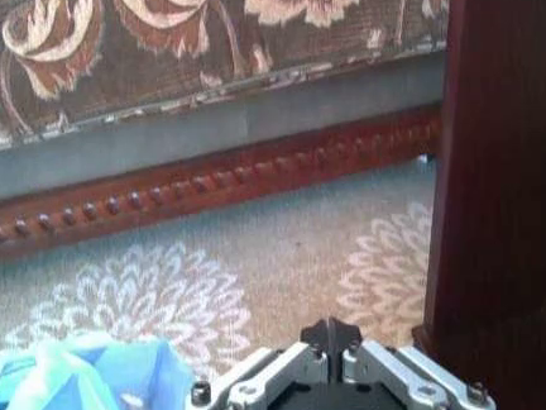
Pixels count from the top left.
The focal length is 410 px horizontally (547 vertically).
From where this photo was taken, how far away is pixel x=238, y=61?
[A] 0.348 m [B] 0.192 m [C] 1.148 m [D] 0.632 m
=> [D] 0.632 m
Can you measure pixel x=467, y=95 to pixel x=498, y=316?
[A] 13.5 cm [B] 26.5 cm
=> [B] 26.5 cm
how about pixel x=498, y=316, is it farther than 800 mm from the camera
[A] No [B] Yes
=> [A] No
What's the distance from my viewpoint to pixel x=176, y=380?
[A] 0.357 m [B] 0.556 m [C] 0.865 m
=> [A] 0.357 m
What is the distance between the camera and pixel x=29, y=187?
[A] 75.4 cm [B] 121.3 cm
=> [A] 75.4 cm
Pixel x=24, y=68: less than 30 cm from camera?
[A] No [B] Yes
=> [A] No
